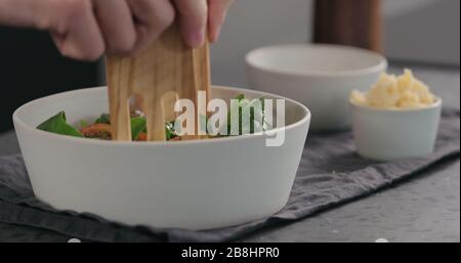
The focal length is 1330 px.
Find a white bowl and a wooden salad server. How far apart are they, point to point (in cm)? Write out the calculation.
White bowl: pixel (159, 169), depth ≈ 101.0 cm
Wooden salad server: pixel (156, 83), depth ≈ 107.2 cm
Gap across the image ≈ 6.8 cm
Depth gap = 107.2 − 101.0 = 6.2 cm
Straight-line distance = √(gap across the image² + depth gap²) = √(6.8² + 6.2²) = 9.2 cm
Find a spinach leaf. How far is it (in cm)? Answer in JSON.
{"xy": [59, 126], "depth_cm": 110.3}
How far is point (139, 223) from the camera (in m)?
1.036
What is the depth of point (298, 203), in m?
1.120
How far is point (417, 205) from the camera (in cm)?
114.7
